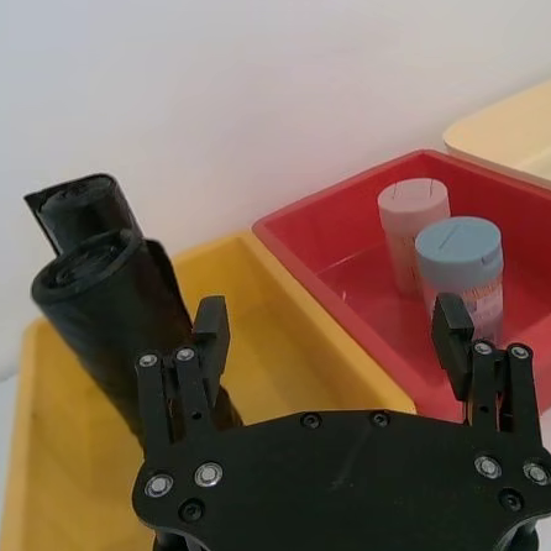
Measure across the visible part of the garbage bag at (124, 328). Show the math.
Real span ≈ 4.4 cm
Edges: (82, 361), (173, 292)
Span in the image = sqrt((173 - 82)^2 + (361 - 292)^2) = 114 px
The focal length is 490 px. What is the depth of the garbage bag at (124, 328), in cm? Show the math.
Depth = focal length * real span / span in the image = 490 * 4.4 / 114 = 18.9 cm
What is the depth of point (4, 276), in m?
0.40
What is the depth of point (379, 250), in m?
0.45
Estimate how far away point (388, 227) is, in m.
0.35
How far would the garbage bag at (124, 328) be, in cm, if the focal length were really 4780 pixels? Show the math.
Depth = focal length * real span / span in the image = 4780 * 4.4 / 114 = 184.5 cm
